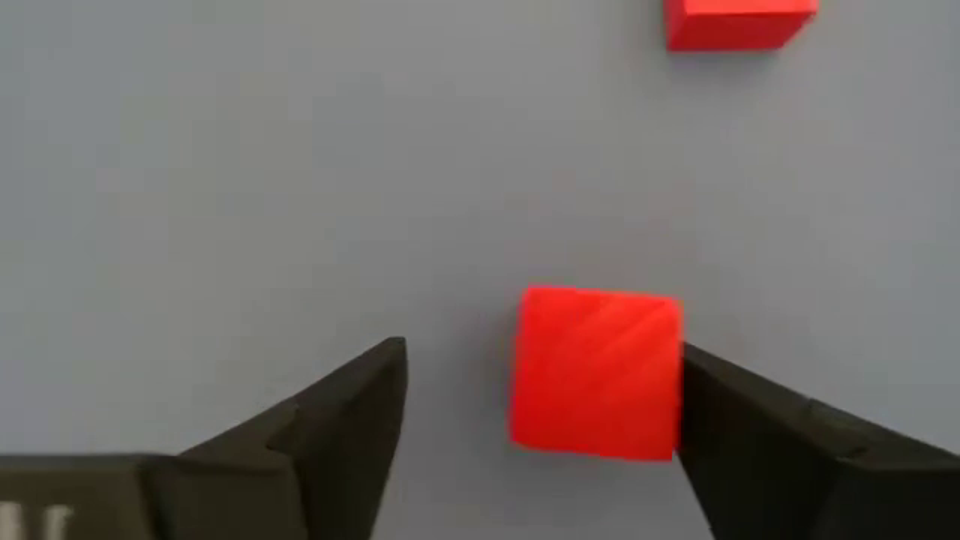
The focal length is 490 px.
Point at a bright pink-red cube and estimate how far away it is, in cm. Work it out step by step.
Pixel: (597, 369)
Opposite edges: (514, 366), (681, 381)
Span in pixels = √((681 − 514)² + (381 − 366)²) = 168 px
Actual span ≈ 2.8 cm
Depth = focal length × actual span ÷ span in pixels = 490 × 2.8 ÷ 168 = 8.2 cm
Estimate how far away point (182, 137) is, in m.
0.13
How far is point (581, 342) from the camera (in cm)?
8.3
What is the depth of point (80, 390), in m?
0.12
